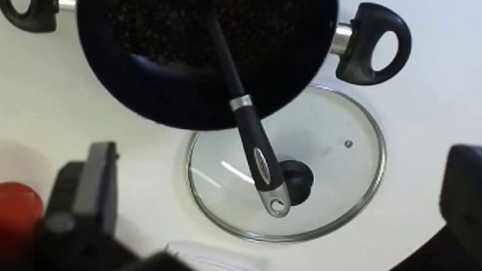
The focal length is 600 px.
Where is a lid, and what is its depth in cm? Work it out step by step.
Position in the image: (332, 174)
Edge pixels: (199, 208), (383, 135)
Size in pixels = √((383 - 199)² + (208 - 135)²) = 198 px
Physical size ≈ 24.8 cm
Distance from the camera = focal length × physical size / size in pixels = 600 × 24.8 / 198 = 75.2 cm
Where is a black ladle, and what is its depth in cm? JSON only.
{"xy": [226, 55], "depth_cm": 59.2}
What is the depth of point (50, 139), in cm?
73.9
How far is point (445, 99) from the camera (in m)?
0.704
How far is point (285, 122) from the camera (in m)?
0.722
